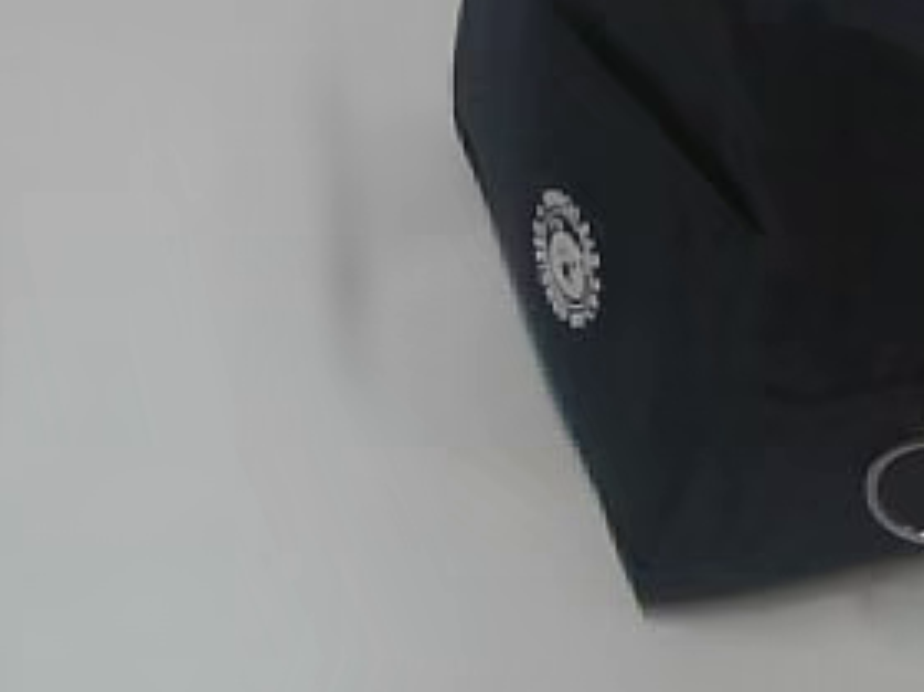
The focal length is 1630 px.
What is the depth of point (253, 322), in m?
0.489
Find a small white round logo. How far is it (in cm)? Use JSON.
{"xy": [567, 259], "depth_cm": 41.5}
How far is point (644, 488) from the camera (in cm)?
40.8
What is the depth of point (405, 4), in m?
0.577
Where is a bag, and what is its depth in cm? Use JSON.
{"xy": [832, 94], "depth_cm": 30.5}
